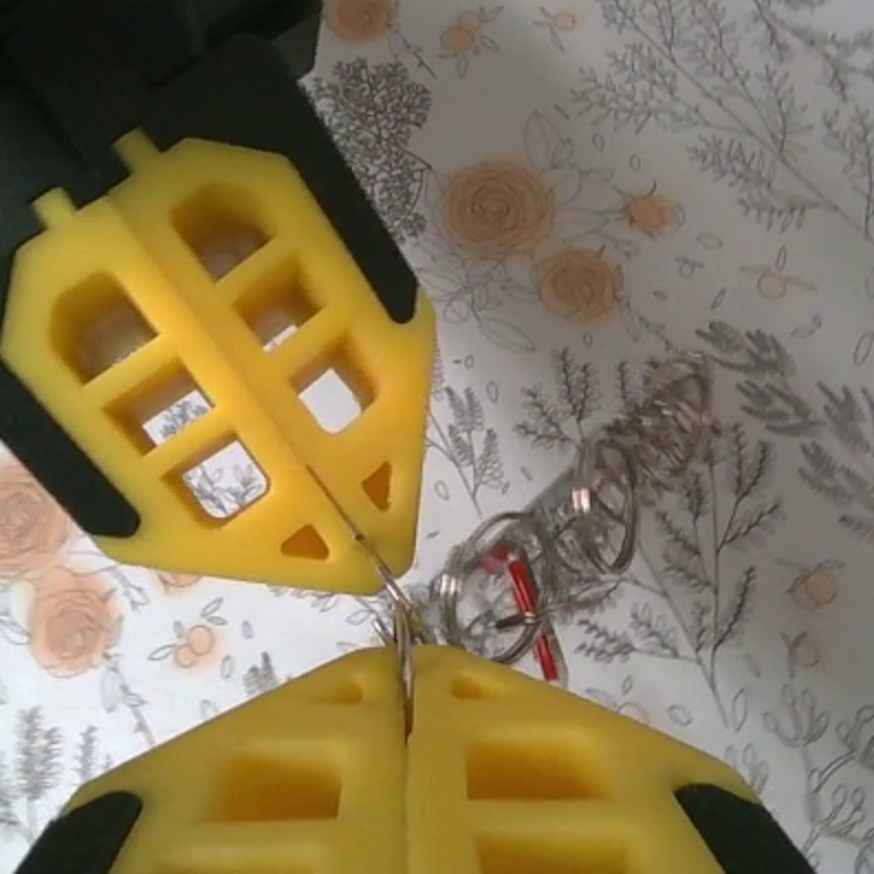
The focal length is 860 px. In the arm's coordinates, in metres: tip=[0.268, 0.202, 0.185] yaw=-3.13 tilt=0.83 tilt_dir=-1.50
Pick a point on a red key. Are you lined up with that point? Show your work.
Red key: at (525, 593)
Spot straight below the gripper: (437, 704)
Offset right in the picture ≈ 0.028 m
Offset up in the picture ≈ 0.032 m
Picture right, in the arm's axes = (cos(yaw), sin(yaw)) = (cos(-3.13), sin(-3.13)) = (-1.000, -0.012)
Picture up, in the arm's axes = (-sin(yaw), cos(yaw)) = (0.012, -1.000)
Move = offset right · picture right + offset up · picture up = 0.028 · (-1.000, -0.012) + 0.032 · (0.012, -1.000) = (-0.028, -0.032) m
Goal = tip + move = (0.268, 0.202) + (-0.028, -0.032) = (0.240, 0.170) m
Distance to move = √((-0.028)² + (-0.032)²) = 0.043 m
Lined up (within 0.02 m)? 0.043 ≥ 0.02, so no
